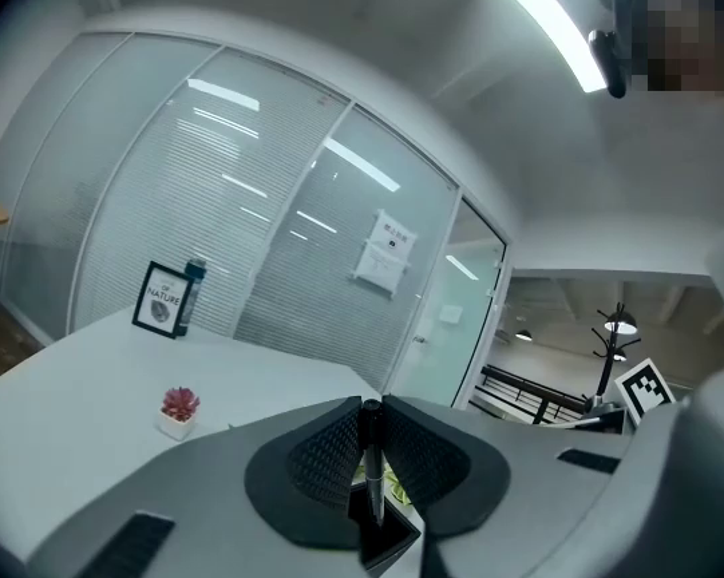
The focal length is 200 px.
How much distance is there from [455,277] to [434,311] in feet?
1.485

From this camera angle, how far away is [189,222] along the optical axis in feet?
2.853

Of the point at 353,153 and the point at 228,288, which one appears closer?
the point at 228,288

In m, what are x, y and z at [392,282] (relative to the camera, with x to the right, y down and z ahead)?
(0.210, -0.042, 1.366)

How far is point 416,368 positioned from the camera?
7.055 feet

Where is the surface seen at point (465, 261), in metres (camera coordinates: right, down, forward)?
(1.156, -0.316, 2.107)

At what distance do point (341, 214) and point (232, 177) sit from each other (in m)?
0.672

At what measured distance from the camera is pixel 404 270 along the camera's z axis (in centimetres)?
140.6

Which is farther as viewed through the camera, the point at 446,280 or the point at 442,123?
the point at 446,280

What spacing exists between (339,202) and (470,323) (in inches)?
67.43

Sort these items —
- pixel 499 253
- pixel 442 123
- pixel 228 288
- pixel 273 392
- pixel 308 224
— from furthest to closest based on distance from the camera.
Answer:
1. pixel 499 253
2. pixel 442 123
3. pixel 308 224
4. pixel 228 288
5. pixel 273 392

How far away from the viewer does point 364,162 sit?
49.12 inches

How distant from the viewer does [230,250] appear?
0.968 meters

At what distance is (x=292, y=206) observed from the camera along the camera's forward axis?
1094 millimetres

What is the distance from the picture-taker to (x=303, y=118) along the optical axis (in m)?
1.068

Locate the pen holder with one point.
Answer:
(392, 542)

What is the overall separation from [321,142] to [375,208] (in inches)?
21.61

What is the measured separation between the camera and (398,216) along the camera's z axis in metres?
1.365
